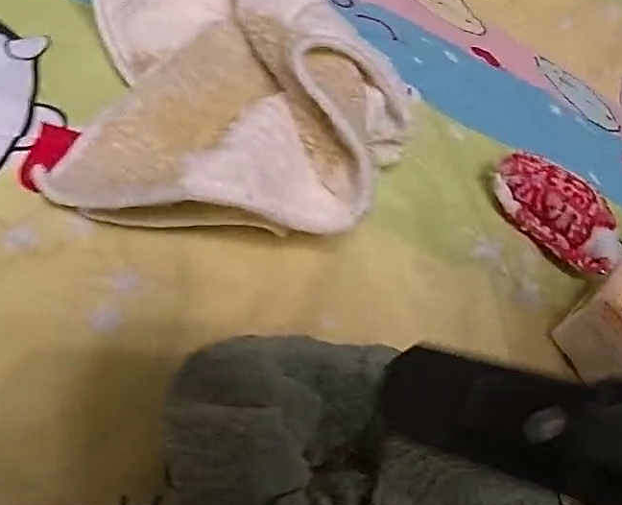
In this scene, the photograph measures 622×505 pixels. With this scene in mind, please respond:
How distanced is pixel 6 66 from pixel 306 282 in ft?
0.463

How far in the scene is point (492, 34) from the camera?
480 millimetres

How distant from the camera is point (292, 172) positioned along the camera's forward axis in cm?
17.0

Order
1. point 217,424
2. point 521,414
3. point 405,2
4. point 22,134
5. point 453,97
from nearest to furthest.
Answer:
point 521,414 → point 217,424 → point 22,134 → point 453,97 → point 405,2

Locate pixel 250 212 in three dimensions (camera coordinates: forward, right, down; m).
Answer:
(0.164, -0.017, -0.011)

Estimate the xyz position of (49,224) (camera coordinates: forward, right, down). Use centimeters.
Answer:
(16.0, -7.6, -1.1)

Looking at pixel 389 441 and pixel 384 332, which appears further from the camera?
pixel 384 332

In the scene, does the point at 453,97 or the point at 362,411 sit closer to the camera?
the point at 362,411

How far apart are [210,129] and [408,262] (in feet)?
0.281

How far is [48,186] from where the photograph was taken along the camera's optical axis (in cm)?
16.4

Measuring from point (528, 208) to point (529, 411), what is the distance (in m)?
0.203

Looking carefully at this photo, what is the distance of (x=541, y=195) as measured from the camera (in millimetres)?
262

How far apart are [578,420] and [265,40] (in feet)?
0.545

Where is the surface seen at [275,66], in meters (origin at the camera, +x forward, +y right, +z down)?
(0.189, -0.012, -0.062)

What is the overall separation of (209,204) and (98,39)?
0.387ft

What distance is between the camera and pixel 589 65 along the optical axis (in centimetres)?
55.6

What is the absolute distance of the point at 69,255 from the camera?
0.156 m

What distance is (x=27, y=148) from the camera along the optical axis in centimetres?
17.5

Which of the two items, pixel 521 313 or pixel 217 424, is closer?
pixel 217 424

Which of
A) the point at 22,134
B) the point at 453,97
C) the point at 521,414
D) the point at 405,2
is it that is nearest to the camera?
the point at 521,414

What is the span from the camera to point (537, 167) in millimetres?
264

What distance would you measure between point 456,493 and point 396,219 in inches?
5.31

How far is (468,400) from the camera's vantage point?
91 millimetres
